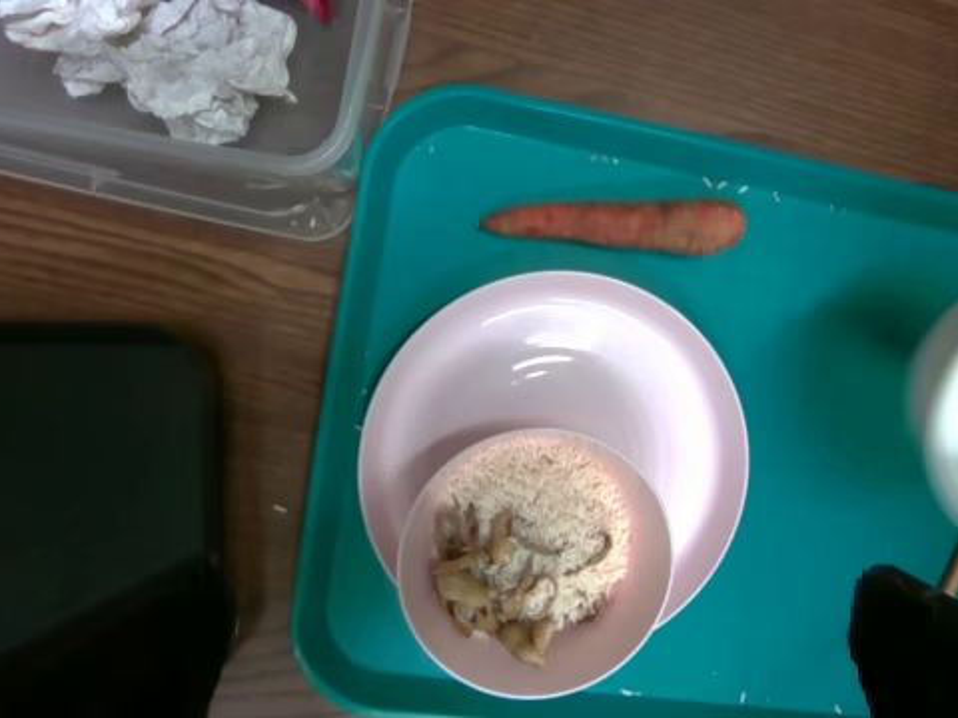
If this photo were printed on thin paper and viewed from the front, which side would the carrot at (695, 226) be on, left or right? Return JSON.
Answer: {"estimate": "right"}
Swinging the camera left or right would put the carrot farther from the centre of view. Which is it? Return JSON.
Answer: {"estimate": "left"}
